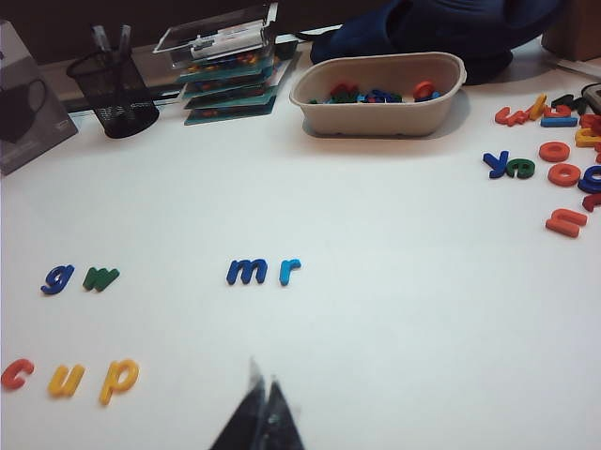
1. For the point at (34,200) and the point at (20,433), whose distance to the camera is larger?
the point at (34,200)
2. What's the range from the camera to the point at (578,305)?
28.5 cm
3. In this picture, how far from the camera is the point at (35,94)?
60.0 cm
